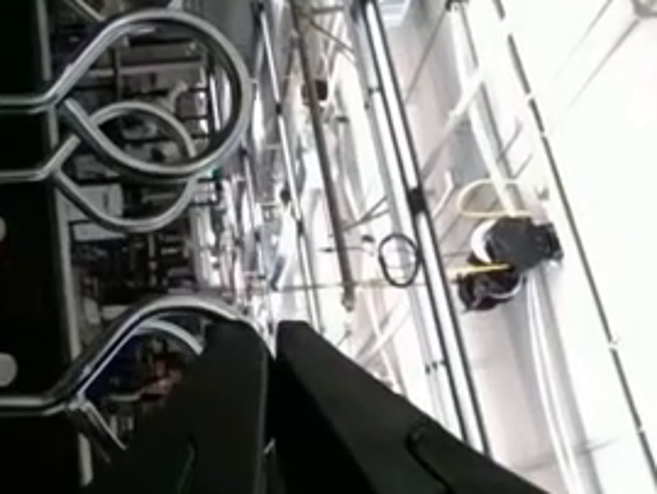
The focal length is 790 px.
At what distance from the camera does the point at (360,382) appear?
8.4 centimeters or so.
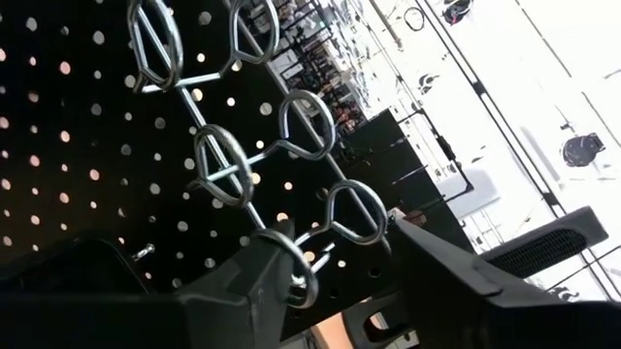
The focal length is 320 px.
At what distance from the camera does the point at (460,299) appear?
6.5 centimeters or so.
